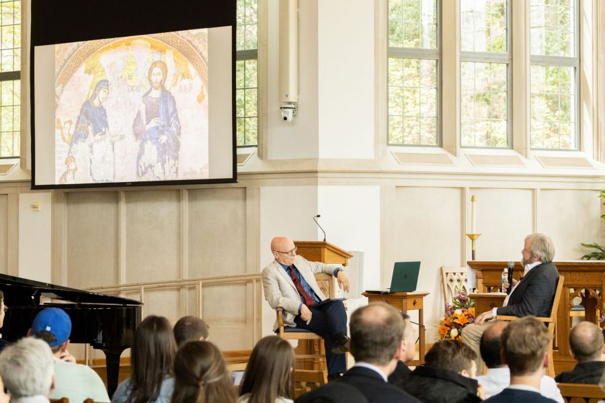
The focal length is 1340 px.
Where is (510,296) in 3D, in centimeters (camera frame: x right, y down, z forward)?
(152, 70, 985)

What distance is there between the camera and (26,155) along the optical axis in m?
17.2

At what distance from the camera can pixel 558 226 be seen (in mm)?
15676

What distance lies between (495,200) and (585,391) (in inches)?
390

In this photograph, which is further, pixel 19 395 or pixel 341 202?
pixel 341 202

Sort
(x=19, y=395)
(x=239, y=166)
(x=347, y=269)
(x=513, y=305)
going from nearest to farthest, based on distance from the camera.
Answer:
(x=19, y=395)
(x=513, y=305)
(x=347, y=269)
(x=239, y=166)

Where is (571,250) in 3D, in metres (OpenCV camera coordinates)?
(3.14, 0.58, 15.69)

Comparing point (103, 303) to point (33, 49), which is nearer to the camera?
point (103, 303)

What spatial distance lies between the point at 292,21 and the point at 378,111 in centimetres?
139

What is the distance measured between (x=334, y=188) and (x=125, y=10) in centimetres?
349

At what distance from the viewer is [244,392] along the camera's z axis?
16.0ft

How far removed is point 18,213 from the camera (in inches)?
667

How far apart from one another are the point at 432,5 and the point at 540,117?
190cm

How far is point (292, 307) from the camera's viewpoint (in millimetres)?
10159

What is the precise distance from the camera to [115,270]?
52.9ft

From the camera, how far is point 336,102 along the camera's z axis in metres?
14.7

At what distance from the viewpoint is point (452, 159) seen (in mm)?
15539

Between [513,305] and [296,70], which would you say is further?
[296,70]

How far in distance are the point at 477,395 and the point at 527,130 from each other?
35.9ft

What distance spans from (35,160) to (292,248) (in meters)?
6.54

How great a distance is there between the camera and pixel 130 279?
52.4 ft

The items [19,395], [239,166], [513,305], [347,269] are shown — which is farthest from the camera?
[239,166]

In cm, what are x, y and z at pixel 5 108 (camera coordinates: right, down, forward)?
(-399, -125, 1803)
